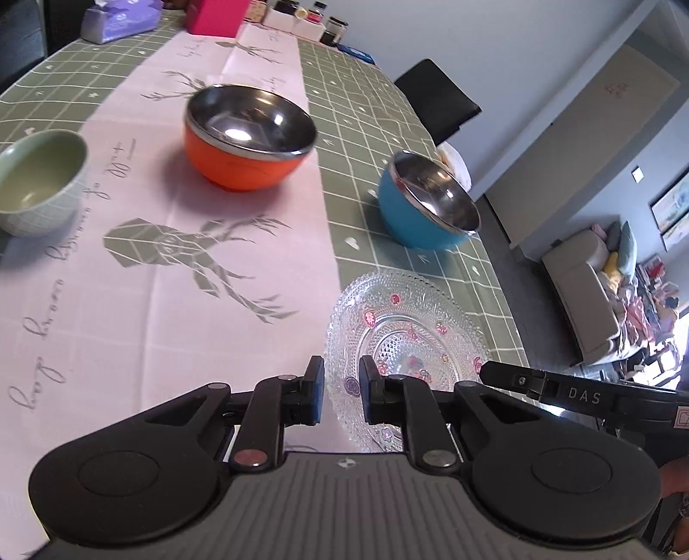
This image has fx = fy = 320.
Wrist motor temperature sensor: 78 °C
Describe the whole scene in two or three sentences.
A black gripper reaches over a long table with a patterned cloth, where several bowls and a clear patterned dish are set out. More items stand at the far end of the table, with a dark chair beside it. In the background on the right are a doorway and a light-coloured sofa with cushions.
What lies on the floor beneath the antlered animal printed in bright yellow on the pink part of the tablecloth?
The antlered animal on the pink part of the tablecloth is printed in green, not bright yellow, and it is on the table rather than over the floor.
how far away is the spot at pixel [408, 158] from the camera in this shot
36.1 cm
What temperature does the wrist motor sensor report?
The wrist motor sensor reports 78 °C.
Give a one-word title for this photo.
Tableware
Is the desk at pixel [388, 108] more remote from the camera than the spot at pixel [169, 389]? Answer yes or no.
yes
